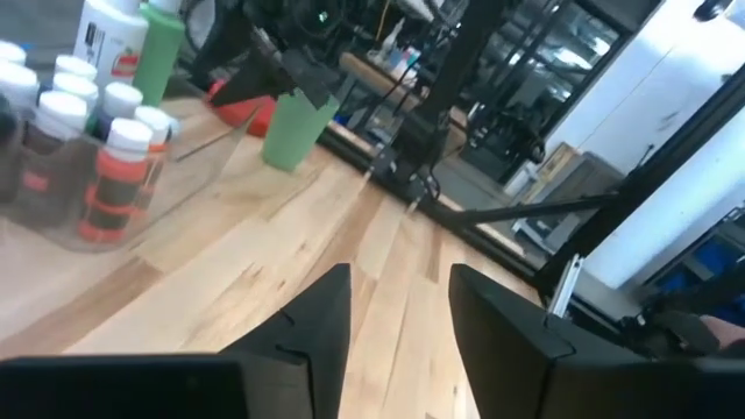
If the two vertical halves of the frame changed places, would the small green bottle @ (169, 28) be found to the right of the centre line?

Yes.

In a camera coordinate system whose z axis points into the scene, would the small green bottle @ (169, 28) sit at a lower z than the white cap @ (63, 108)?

No.

